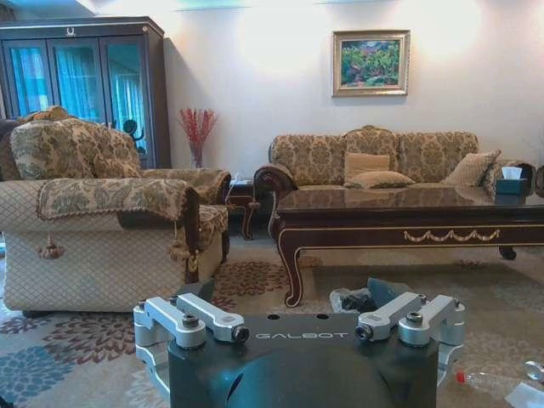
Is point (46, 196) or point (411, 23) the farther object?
point (411, 23)

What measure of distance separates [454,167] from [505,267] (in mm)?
1372

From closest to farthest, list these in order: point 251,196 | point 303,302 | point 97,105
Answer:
1. point 303,302
2. point 251,196
3. point 97,105

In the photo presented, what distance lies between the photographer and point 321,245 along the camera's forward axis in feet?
5.39

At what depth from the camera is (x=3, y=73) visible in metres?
3.27

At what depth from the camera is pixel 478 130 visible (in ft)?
11.70

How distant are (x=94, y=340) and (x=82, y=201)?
60.0 centimetres

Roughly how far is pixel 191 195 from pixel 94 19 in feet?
8.87

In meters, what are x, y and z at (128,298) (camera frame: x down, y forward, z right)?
(0.419, 1.544, -0.673)

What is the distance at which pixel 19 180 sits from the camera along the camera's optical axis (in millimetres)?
1475

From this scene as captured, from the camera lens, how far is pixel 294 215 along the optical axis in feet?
5.27

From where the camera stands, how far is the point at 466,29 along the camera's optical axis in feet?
11.21

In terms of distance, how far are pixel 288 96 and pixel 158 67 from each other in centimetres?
137.4

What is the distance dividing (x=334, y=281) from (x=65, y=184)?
149.7 cm

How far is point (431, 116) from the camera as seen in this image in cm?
356.6

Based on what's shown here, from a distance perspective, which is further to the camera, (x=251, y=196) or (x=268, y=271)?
(x=251, y=196)

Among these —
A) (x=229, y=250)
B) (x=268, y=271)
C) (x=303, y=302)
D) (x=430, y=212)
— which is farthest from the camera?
(x=229, y=250)

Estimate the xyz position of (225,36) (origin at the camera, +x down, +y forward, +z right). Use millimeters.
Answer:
(-1817, 3531, -513)

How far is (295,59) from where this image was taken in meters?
3.54

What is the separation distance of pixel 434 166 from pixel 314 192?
1.67 meters

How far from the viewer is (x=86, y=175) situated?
1.68 m

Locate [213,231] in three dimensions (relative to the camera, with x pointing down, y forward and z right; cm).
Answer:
(12.5, 180.5, -32.4)

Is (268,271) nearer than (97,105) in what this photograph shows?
Yes
